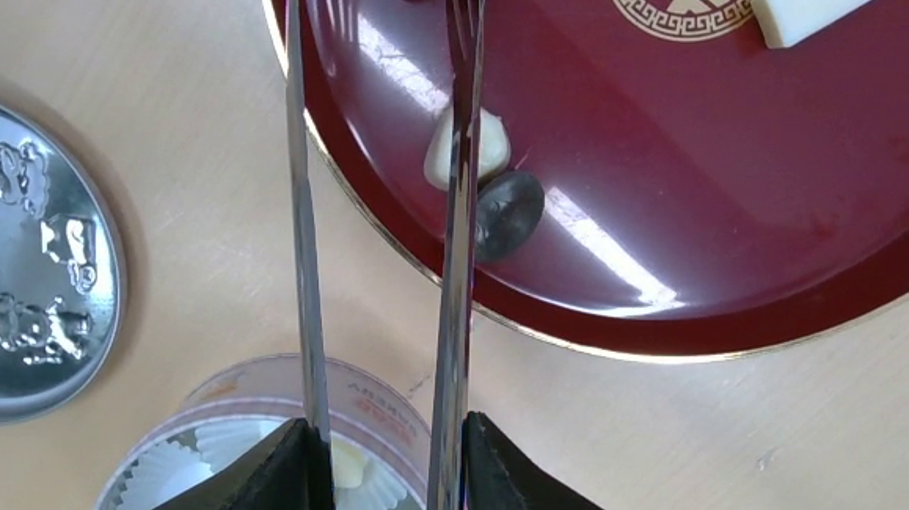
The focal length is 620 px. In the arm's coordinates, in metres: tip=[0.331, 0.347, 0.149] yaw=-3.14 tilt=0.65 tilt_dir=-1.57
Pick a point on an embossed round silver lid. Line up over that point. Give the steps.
Embossed round silver lid: at (14, 283)
Going straight down, the gripper lands at: (398, 333)
Gap right in the image: about -0.161 m
Gap up in the image: about 0.024 m
Image right, in the arm's axes = (cos(yaw), sin(yaw)) = (cos(-3.14), sin(-3.14)) = (-1.000, -0.002)
Image up, in the arm's axes = (-sin(yaw), cos(yaw)) = (0.002, -1.000)
Move = gap right * image right + gap up * image up = -0.161 * (-1.000, -0.002) + 0.024 * (0.002, -1.000) = (0.161, -0.024) m
Goal = tip + move = (0.331, 0.347) + (0.161, -0.024) = (0.492, 0.323) m
Distance to move = sqrt(0.161^2 + (-0.024)^2) = 0.163 m
Already lined up (within 0.02 m)? 0.163 >= 0.02, so no
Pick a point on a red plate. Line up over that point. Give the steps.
Red plate: at (722, 173)
Going straight down, the gripper lands at: (398, 333)
Gap right in the image: about 0.126 m
Gap up in the image: about 0.064 m
Image right, in the arm's axes = (cos(yaw), sin(yaw)) = (cos(-3.14), sin(-3.14)) = (-1.000, -0.002)
Image up, in the arm's axes = (-sin(yaw), cos(yaw)) = (0.002, -1.000)
Move = gap right * image right + gap up * image up = 0.126 * (-1.000, -0.002) + 0.064 * (0.002, -1.000) = (-0.126, -0.064) m
Goal = tip + move = (0.331, 0.347) + (-0.126, -0.064) = (0.205, 0.283) m
Distance to move = sqrt((-0.126)^2 + (-0.064)^2) = 0.141 m
Already lined up (within 0.02 m)? 0.141 >= 0.02, so no
